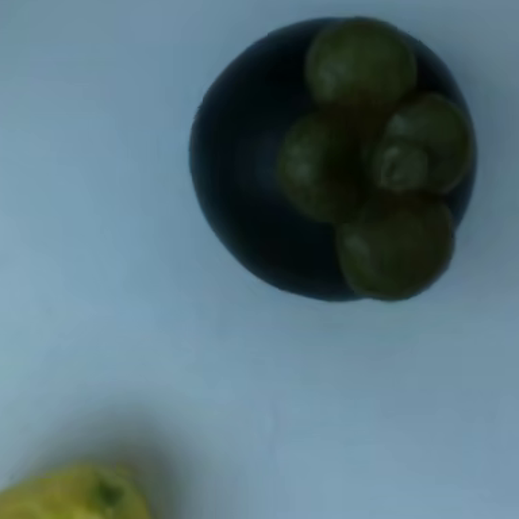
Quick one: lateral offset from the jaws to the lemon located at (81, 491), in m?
Roughly 0.034 meters to the left for the lemon located at (81, 491).
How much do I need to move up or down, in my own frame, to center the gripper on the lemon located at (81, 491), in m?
Shift 0.070 meters down to line up.
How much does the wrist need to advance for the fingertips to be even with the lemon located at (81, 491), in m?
0.062 meters forward.
